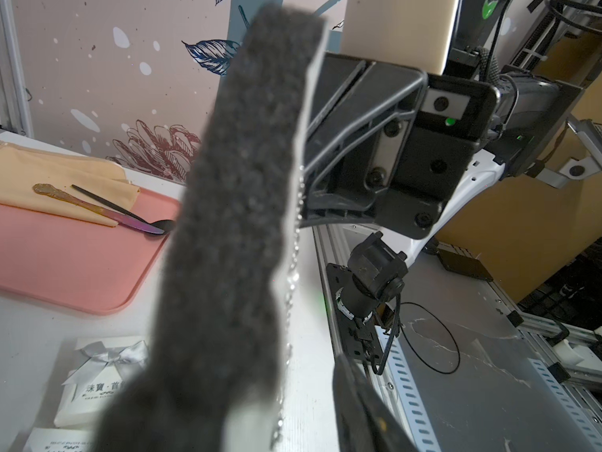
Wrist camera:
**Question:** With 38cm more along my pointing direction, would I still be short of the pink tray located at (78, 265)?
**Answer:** no

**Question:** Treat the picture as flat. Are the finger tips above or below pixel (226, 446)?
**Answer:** above

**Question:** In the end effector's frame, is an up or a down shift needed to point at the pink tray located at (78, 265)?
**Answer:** down

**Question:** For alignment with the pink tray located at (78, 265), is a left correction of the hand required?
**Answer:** yes

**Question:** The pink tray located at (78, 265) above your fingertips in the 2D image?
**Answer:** yes

